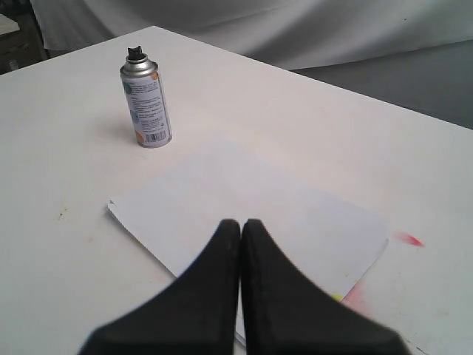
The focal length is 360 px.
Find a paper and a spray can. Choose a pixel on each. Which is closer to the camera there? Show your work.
Paper: pixel (332, 238), depth ≈ 44.2 cm
Spray can: pixel (138, 73), depth ≈ 53.2 cm
Depths: 44.2 < 53.2
Closer: paper
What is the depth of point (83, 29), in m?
2.009
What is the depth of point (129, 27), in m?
1.673
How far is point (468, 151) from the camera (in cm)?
56.9
